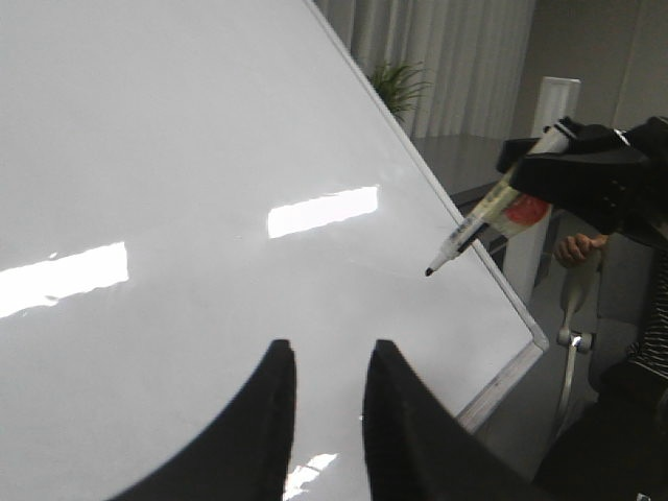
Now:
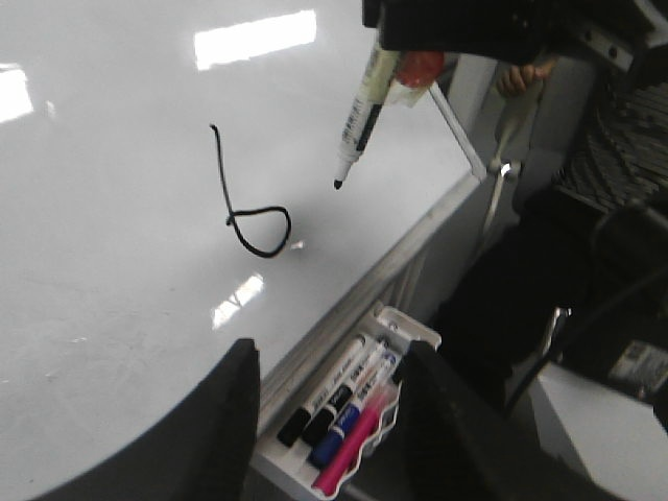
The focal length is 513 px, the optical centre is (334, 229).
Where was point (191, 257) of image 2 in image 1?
hidden
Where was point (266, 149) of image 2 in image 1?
[344, 320]
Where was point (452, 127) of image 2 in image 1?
[510, 299]
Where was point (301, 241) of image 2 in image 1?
hidden
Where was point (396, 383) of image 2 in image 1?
out of view
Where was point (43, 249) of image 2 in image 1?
[174, 402]
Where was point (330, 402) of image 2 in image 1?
out of view
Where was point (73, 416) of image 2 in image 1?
out of view
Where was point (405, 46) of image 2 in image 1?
moved
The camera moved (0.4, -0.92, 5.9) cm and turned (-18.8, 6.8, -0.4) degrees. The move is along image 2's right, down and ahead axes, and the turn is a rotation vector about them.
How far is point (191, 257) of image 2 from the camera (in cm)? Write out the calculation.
Same point in image 1: hidden, so can't triangulate
Depth ≈ 26.9 cm
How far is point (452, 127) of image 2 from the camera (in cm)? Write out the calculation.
Same point in image 1: (510, 299)
Lens distortion: small
Corrected for the turn = (510, 299) rotated by (18.8, -6.8, 0.4) degrees = (445, 130)
Shift in x = 445 - 452 = -7 px, too small to triangulate
Depth ≈ 54.8 cm
